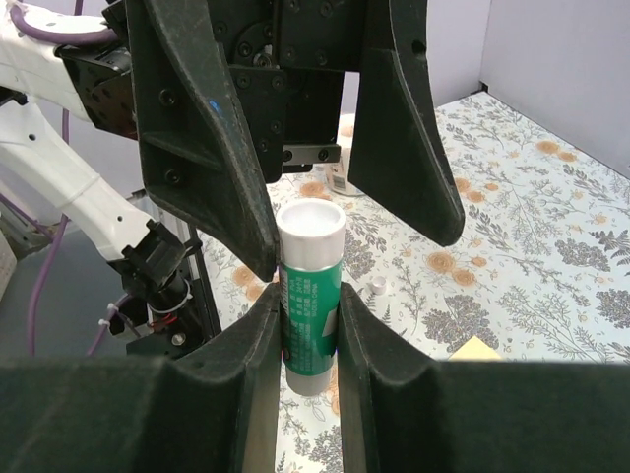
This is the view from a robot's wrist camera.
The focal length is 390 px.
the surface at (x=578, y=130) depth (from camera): 28.3 inches.
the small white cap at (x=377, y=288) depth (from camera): 21.8 inches.
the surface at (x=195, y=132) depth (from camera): 5.4 inches.
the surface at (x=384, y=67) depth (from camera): 6.0 inches.
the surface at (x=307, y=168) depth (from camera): 7.9 inches.
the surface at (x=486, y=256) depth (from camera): 22.6 inches.
